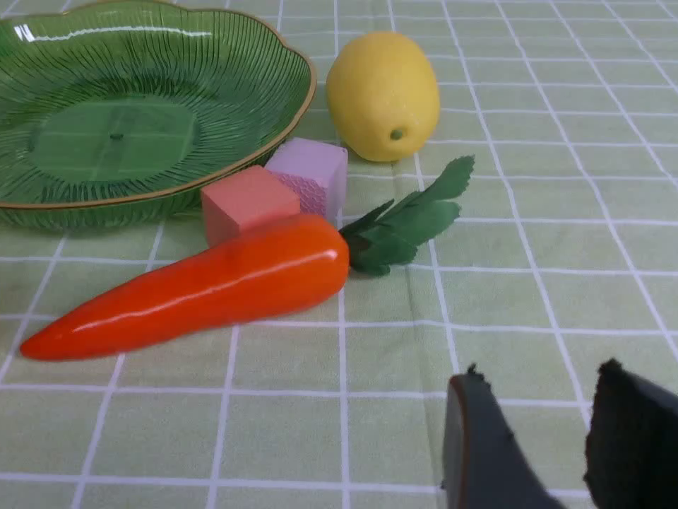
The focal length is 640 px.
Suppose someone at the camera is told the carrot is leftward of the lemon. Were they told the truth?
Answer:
yes
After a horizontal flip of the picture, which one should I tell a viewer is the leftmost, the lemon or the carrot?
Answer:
the lemon
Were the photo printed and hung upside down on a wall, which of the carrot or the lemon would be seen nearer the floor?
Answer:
the lemon
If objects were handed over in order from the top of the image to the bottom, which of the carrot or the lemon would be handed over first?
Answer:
the lemon
